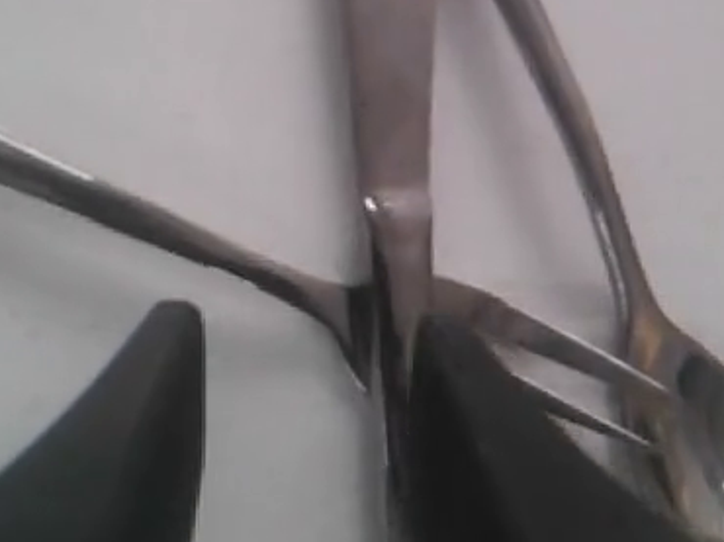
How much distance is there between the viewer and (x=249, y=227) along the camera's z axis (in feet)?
0.482

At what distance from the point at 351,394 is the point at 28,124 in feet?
0.208

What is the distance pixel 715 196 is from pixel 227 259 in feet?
0.283

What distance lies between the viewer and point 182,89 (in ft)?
0.473

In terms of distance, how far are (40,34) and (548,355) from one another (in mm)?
93

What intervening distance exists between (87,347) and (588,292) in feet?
0.264

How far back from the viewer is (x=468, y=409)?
0.104m

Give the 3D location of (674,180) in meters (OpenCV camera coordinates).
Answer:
(0.054, -0.016, 0.169)

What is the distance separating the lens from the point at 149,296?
14.4cm

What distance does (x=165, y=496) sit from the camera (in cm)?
8.6

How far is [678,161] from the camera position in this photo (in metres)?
0.170

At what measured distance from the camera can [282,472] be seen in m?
0.150

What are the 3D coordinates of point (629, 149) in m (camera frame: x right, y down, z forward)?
(0.046, -0.021, 0.167)

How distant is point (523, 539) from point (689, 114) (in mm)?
111

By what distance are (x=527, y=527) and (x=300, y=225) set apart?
0.074 metres

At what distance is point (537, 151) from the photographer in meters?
0.160

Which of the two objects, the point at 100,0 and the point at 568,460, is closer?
the point at 568,460

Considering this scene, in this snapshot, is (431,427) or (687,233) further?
(687,233)

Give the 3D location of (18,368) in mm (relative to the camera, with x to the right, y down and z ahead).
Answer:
(-50, 14, 141)

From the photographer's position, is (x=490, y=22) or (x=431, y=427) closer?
(x=431, y=427)

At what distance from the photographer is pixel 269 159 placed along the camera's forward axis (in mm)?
148
